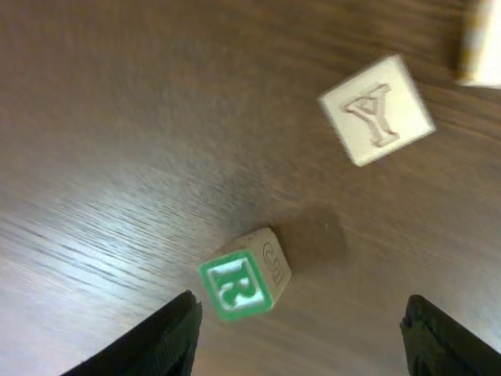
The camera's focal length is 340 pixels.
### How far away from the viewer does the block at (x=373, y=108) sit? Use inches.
4.8

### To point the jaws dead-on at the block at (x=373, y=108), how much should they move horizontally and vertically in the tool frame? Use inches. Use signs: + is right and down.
1.0, -1.8

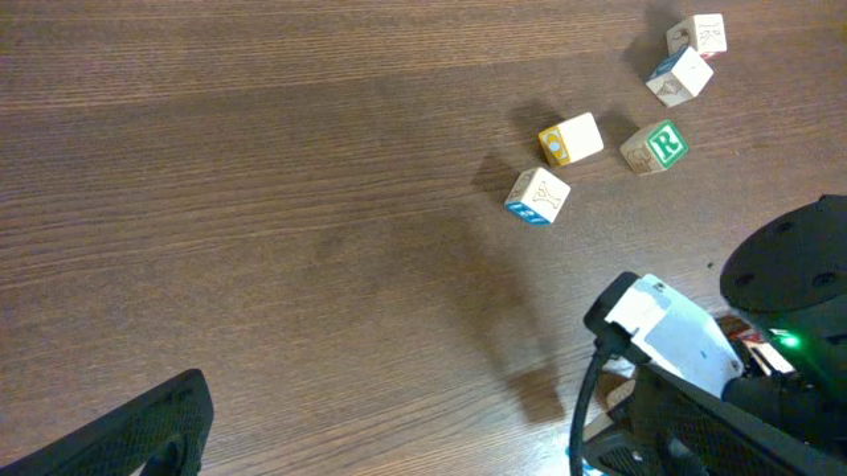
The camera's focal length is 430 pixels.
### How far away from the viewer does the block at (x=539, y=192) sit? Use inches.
12.2

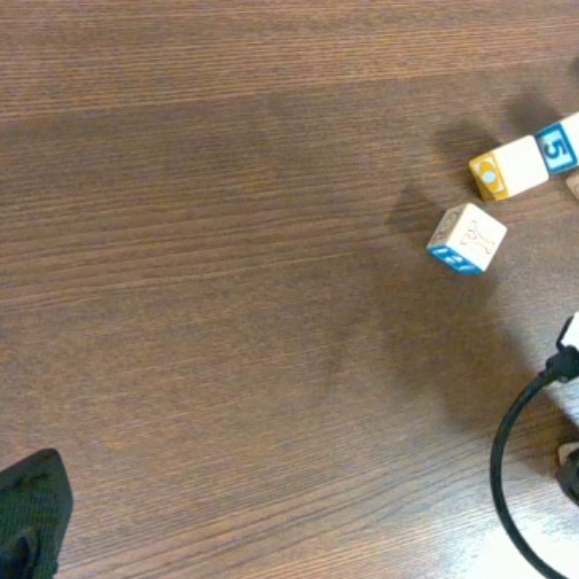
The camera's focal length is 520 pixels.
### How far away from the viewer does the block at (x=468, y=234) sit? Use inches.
12.2

